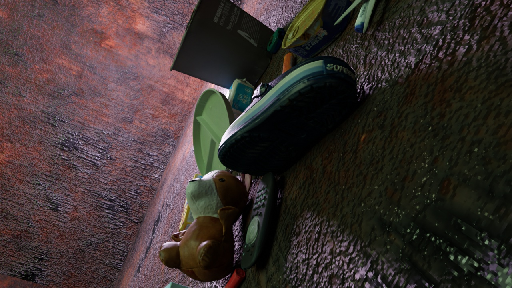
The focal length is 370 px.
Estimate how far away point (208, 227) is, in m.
0.53
